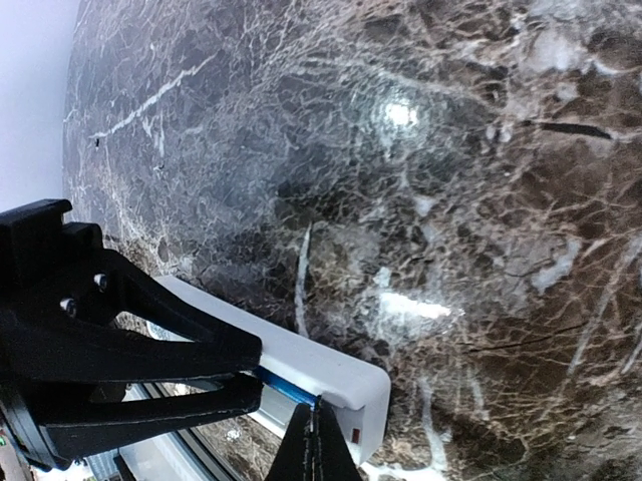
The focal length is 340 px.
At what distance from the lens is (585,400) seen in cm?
6.1

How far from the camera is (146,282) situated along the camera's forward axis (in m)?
0.117

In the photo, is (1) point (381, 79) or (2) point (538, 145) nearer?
(2) point (538, 145)

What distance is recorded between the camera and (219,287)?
0.161 m

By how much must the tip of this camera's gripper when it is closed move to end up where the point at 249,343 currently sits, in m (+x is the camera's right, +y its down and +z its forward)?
(-0.020, -0.019, 0.012)

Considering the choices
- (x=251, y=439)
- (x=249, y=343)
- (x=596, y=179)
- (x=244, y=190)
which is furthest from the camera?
(x=251, y=439)

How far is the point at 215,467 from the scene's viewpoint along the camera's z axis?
0.214 m

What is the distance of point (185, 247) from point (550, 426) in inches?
7.07

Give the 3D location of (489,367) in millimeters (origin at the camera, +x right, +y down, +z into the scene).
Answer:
(47, 33, 79)

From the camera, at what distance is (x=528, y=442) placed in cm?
7.1

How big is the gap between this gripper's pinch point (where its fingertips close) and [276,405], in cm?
2.4

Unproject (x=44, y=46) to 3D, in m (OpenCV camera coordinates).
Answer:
(-0.472, -0.345, 0.411)

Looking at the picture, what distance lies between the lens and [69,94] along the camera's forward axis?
1.419 ft

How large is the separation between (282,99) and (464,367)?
0.344 ft

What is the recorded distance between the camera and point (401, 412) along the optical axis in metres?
0.100

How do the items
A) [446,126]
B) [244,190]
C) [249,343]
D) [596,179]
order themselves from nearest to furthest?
[596,179]
[446,126]
[249,343]
[244,190]

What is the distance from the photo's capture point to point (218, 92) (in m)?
0.141

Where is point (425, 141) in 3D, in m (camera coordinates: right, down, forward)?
(0.030, -0.026, 0.084)

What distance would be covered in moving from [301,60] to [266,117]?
0.085ft

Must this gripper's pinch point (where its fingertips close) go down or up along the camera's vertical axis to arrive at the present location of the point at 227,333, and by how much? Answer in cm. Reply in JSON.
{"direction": "up", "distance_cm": 2.2}

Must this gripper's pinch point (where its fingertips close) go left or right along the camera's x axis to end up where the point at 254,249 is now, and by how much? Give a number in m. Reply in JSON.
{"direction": "left", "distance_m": 0.023}

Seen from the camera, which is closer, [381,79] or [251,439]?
[381,79]

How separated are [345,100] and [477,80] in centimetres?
4.1

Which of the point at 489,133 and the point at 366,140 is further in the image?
the point at 366,140

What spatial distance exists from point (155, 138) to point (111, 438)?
168mm

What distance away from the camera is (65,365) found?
0.246 feet

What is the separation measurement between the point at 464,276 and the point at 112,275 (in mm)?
118
